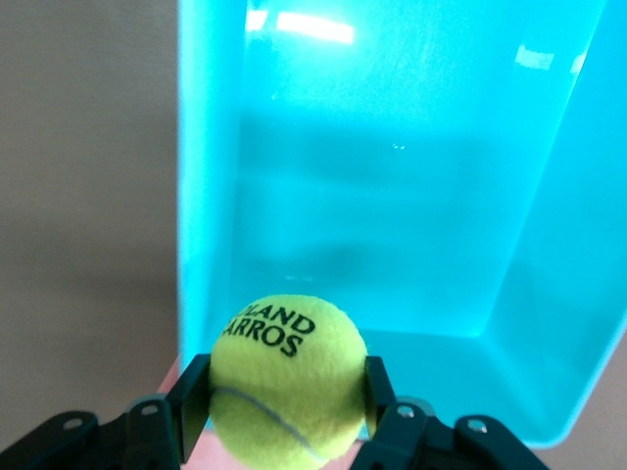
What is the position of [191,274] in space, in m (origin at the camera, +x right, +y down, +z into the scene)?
(-0.062, 0.019, 0.188)

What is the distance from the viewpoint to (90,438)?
0.103 m

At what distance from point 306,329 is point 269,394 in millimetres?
24

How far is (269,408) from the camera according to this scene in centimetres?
12.1

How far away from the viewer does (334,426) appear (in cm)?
12.3

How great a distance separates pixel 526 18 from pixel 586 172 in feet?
0.352

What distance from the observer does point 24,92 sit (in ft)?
0.793

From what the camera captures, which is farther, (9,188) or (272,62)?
(9,188)

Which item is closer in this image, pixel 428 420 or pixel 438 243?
pixel 428 420

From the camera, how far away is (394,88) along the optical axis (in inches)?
9.98

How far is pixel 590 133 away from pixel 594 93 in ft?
0.087

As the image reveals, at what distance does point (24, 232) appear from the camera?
0.906 feet

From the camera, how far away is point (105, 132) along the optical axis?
254 millimetres

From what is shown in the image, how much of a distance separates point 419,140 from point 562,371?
7.24 inches

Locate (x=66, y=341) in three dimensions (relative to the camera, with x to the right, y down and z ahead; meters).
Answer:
(-0.209, 0.088, 0.314)

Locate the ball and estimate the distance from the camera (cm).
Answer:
[288, 378], 12.3 cm

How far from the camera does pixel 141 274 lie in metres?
0.294

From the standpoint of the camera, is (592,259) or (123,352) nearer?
(592,259)
